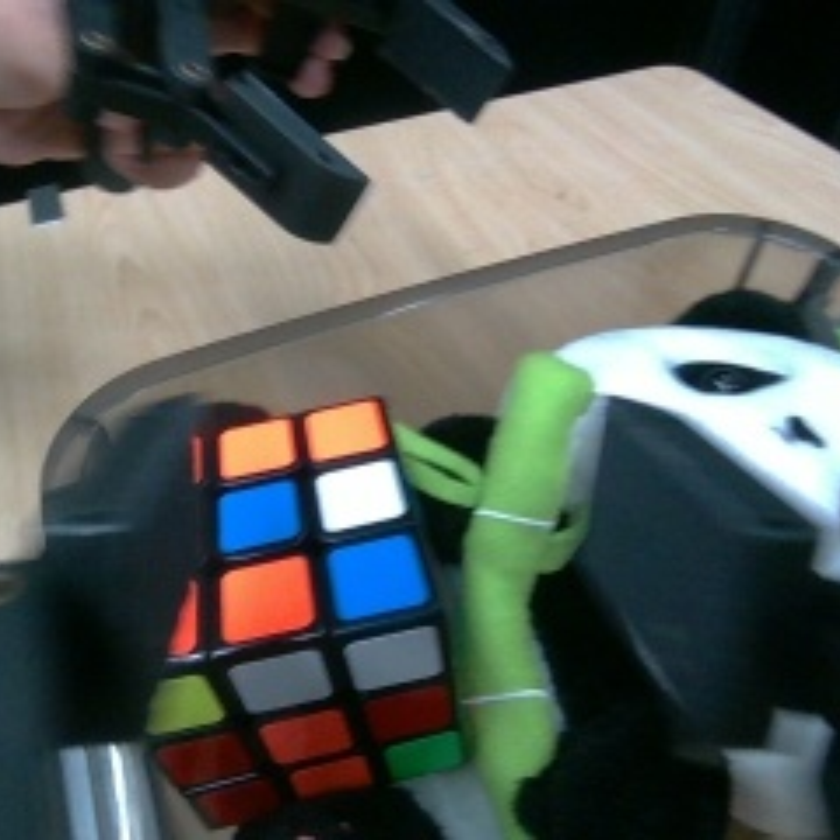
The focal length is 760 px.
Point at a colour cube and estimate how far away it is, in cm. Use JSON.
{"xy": [302, 705], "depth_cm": 14.3}
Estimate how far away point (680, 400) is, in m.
0.189
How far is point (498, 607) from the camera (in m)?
0.167
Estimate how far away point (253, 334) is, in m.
0.214
